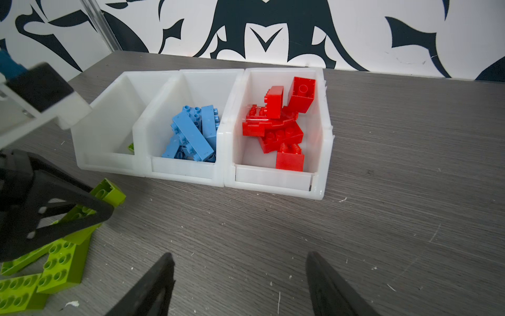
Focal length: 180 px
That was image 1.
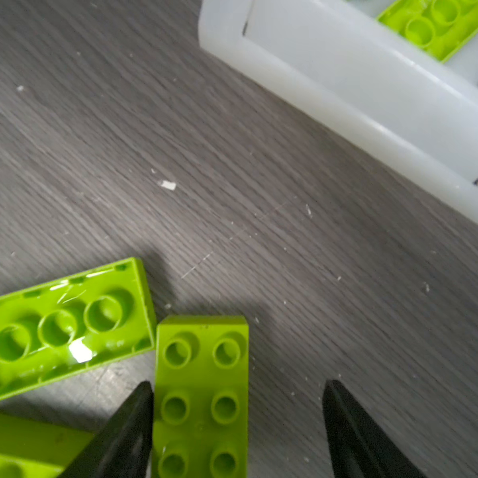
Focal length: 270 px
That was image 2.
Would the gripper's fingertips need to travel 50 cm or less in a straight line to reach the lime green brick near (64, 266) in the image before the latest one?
Yes
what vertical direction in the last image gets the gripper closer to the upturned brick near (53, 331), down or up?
Up
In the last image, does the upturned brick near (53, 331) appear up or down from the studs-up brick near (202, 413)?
Up
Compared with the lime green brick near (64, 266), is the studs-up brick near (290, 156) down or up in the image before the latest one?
Up
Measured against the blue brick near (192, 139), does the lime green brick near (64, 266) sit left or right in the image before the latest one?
Left
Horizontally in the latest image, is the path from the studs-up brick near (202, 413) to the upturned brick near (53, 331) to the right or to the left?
Left
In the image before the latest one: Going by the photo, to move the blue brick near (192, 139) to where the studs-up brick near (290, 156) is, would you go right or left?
Right
